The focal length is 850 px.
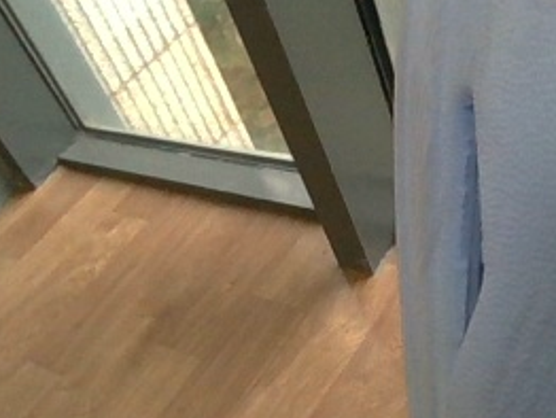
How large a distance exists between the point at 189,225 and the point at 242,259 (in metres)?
0.15

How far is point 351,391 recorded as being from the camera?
0.98m

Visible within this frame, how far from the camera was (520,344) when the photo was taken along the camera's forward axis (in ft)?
0.21

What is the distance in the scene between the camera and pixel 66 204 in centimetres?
154.7

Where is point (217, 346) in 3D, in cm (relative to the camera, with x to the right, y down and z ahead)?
(-7.8, 18.4, 112.7)

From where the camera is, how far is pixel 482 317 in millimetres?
68

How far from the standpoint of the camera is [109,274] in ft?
4.38

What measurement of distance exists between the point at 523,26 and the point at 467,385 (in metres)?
0.03

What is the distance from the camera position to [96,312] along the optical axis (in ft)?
4.18

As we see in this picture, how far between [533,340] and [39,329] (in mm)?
1293

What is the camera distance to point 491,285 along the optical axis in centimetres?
6.7

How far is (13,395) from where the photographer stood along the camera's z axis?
119.2 centimetres

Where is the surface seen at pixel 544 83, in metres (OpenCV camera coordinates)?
(0.021, -0.010, 0.065)

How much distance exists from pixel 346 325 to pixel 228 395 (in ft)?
0.57

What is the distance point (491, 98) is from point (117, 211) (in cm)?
143.0

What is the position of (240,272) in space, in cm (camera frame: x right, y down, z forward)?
(-5.1, 9.3, 123.1)

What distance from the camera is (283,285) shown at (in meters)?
1.18
